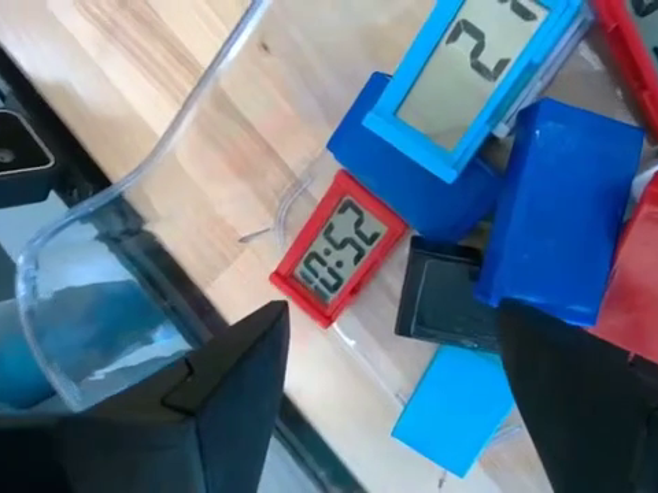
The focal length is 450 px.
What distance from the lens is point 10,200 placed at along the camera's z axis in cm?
24.4

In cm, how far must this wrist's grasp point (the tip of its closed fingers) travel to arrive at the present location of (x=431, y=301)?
4.8

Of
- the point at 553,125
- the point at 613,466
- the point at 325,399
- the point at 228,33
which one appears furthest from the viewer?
the point at 325,399

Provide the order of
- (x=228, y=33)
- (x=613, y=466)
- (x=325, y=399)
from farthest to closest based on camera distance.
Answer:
(x=325, y=399), (x=228, y=33), (x=613, y=466)

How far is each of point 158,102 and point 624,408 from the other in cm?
23.1

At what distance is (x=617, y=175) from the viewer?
12.4cm

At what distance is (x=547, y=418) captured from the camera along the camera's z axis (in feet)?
0.27

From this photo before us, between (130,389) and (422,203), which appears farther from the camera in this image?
(422,203)

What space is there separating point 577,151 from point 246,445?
0.378 ft

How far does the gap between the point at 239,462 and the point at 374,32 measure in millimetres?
156

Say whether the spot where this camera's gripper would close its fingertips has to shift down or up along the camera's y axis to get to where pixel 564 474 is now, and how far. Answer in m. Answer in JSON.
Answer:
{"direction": "down", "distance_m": 0.023}

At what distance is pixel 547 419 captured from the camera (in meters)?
0.08

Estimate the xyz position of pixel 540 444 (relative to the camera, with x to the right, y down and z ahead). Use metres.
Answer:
(0.042, 0.039, 0.085)

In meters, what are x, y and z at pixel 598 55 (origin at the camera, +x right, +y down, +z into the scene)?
(0.089, -0.063, 0.139)

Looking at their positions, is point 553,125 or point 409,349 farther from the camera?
point 409,349

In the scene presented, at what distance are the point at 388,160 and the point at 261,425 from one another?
0.11 metres

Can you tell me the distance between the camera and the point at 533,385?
86 mm

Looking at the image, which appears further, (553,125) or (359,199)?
(359,199)

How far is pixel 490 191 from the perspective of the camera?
0.476 ft

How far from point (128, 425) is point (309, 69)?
0.554 feet

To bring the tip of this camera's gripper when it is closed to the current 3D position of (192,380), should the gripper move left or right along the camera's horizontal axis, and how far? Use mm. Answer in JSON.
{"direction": "left", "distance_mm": 37}

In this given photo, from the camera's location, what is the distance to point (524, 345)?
90mm

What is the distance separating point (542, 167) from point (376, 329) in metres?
0.11

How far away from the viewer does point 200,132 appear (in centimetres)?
22.1

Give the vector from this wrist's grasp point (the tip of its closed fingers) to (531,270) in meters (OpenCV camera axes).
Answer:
(0.041, -0.011, 0.017)

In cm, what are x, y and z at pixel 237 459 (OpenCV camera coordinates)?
(-1.5, 3.5, 7.5)

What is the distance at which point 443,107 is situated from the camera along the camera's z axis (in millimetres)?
133
